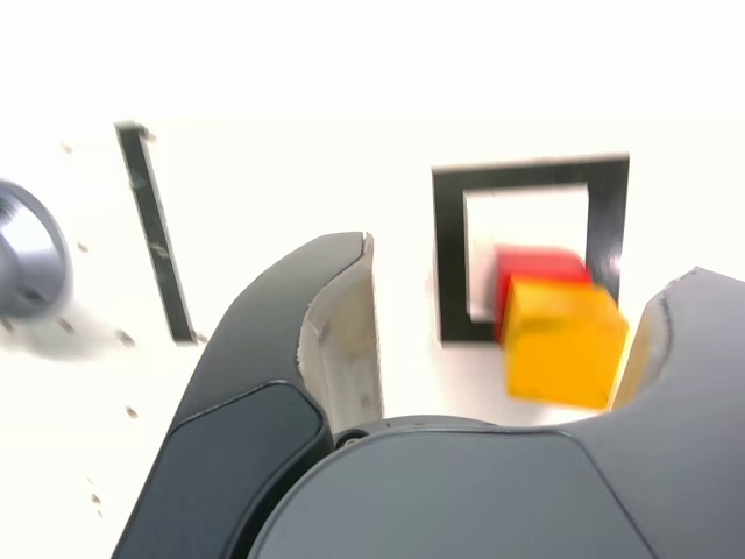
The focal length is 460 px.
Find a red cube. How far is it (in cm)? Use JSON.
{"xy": [554, 264], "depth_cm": 22.4}
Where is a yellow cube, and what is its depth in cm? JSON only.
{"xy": [565, 337], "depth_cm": 17.3}
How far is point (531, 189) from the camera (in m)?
0.235
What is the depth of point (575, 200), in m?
0.232
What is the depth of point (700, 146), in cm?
21.2
